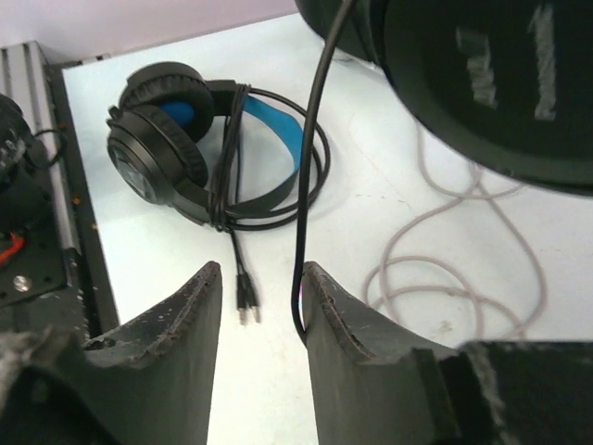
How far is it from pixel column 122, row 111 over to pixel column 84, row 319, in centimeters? Estimated: 20 centimeters.
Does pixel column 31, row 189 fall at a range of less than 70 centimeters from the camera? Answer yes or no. yes
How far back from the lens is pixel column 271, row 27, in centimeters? I'd say 60 centimeters.
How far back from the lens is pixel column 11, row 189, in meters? Roughly 0.33 meters from the viewpoint.
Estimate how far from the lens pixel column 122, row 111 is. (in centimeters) Pixel column 122, row 111 sits about 38 centimeters away.
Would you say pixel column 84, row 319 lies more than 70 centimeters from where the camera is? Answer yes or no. no
